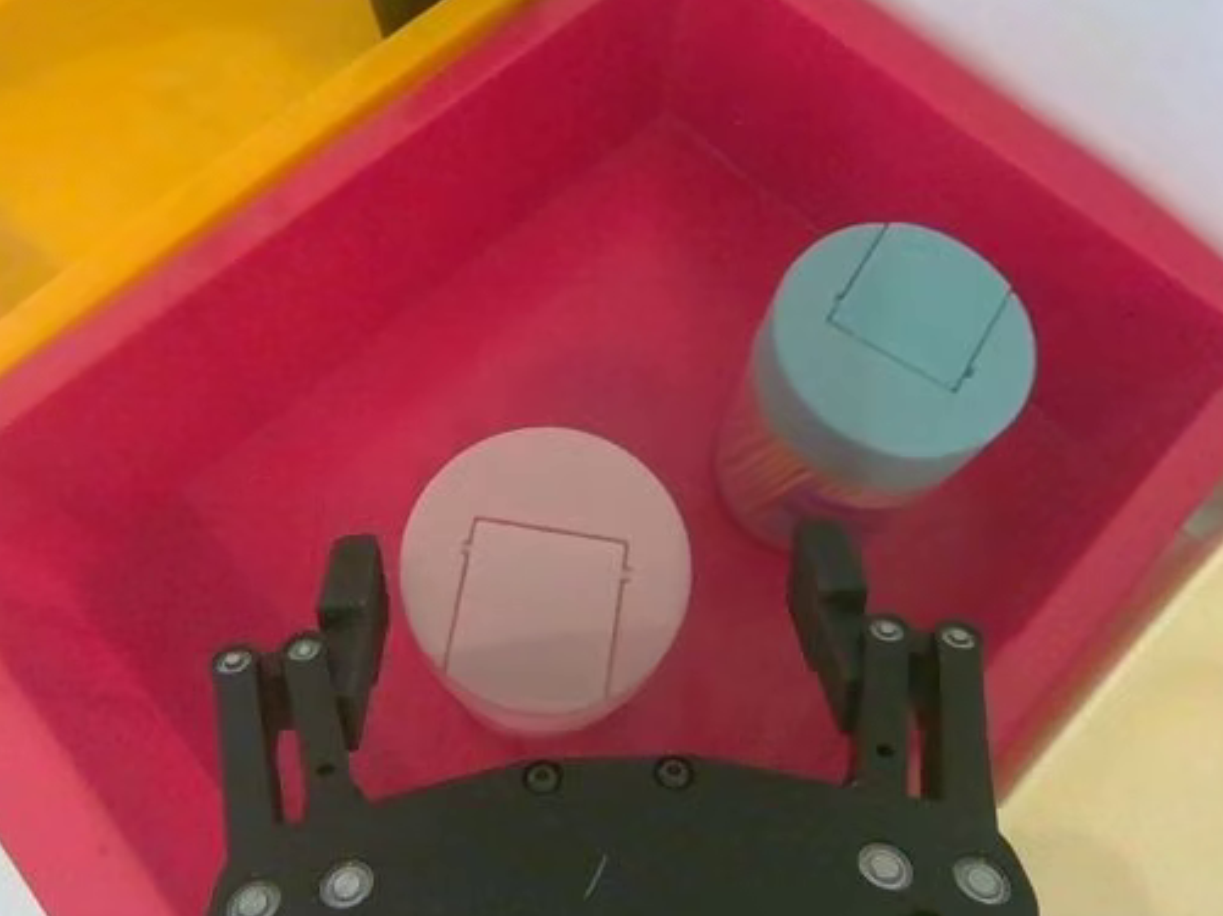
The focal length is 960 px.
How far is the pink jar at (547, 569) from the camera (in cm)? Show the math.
True span ≈ 4.9 cm
Edge pixels: (447, 685), (641, 463)
Span in pixels = √((641 − 447)² + (685 − 463)²) = 295 px
Distance from the camera = focal length × true span ÷ span in pixels = 960 × 4.9 ÷ 295 = 15.9 cm
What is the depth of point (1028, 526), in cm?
23.9
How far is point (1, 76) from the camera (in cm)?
30.3
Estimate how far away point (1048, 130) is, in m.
0.216
